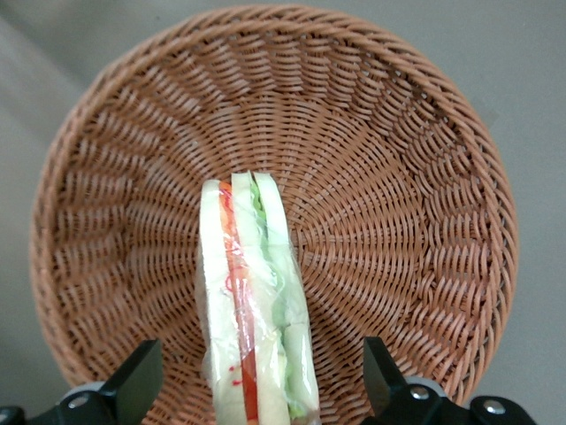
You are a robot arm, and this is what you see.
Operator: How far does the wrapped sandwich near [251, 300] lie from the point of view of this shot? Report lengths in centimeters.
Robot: ~16.2 centimetres.
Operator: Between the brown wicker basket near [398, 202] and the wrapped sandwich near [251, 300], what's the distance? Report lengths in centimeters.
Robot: ~13.8 centimetres.
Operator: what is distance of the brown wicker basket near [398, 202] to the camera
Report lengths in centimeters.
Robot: ~24.6 centimetres.
